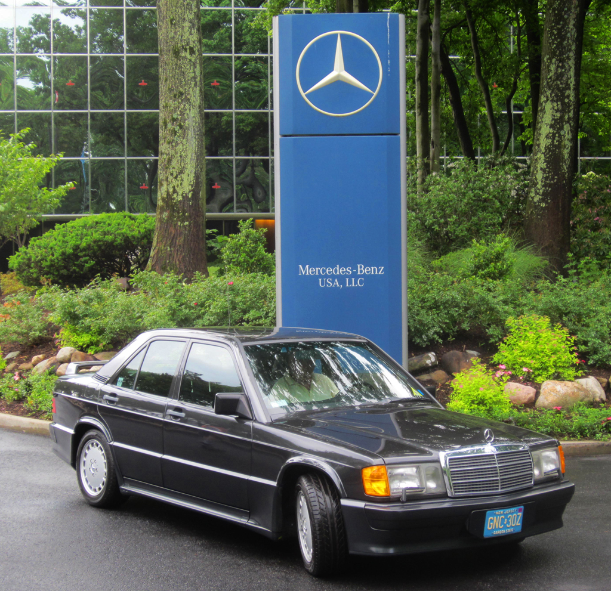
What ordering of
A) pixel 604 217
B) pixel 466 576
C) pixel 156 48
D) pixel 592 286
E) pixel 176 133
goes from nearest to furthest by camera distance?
pixel 466 576, pixel 592 286, pixel 176 133, pixel 604 217, pixel 156 48

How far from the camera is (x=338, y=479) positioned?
13.5ft

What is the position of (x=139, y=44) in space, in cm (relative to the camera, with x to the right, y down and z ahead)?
(-704, -1069, 3048)

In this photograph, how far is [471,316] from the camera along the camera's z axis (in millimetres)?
10539

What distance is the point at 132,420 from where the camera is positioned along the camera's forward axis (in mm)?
5633

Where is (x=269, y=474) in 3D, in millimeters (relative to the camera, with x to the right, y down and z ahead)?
(-227, 1127, 4512)

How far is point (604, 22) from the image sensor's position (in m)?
26.0

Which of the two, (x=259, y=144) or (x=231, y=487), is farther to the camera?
(x=259, y=144)

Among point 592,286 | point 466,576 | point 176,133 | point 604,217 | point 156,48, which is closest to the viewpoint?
point 466,576

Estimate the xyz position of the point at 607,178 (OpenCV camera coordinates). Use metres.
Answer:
(7.18, -2.80, 17.06)

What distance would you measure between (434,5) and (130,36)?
534 inches

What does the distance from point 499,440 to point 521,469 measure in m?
0.21

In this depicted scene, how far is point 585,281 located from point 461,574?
9586 millimetres

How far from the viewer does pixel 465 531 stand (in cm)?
404

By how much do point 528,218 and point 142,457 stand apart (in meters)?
10.8

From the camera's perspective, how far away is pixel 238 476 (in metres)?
4.72

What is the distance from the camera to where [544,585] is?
4.22 meters

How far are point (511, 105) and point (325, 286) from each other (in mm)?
22748

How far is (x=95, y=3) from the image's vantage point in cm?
3033

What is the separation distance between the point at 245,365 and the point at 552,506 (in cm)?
218

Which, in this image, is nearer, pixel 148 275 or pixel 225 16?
pixel 148 275

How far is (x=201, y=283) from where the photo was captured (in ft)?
39.0

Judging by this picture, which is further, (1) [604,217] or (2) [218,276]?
(1) [604,217]
